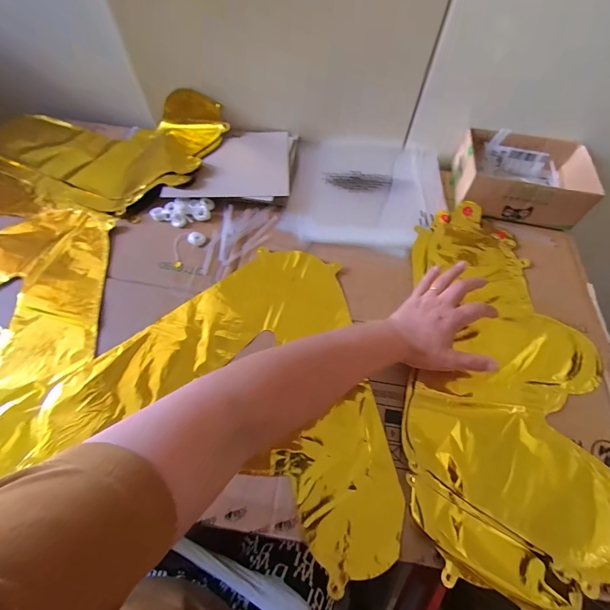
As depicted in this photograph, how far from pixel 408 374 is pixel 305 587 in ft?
1.154

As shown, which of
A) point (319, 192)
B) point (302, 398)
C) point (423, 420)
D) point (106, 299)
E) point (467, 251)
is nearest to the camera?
point (302, 398)

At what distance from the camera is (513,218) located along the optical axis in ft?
1.726

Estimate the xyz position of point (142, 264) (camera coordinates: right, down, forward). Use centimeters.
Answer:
(-23.1, -5.8, 47.0)

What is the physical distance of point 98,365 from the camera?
40.1 cm

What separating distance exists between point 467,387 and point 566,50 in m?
0.564

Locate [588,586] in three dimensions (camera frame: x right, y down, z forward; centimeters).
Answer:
(26.7, 26.5, 31.2)

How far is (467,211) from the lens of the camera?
20.50 inches

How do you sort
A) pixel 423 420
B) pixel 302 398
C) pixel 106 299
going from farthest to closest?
1. pixel 106 299
2. pixel 423 420
3. pixel 302 398

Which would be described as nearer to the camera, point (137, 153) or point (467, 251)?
point (467, 251)

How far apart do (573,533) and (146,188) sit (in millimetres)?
687

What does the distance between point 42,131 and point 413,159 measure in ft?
2.259

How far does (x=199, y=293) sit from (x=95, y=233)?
201 millimetres

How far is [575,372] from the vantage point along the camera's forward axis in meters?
0.412

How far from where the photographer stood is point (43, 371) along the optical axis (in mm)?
402

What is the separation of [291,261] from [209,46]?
1.340 ft

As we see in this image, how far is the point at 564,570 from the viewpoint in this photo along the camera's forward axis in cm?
31.2

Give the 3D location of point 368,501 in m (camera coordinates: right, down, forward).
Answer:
(0.065, 0.203, 0.342)

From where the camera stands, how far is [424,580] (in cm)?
58.6

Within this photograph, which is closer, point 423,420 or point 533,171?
point 423,420

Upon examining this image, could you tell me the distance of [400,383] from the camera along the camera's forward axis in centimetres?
39.8

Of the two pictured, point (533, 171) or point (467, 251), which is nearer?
point (467, 251)

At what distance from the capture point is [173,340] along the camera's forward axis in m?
0.412
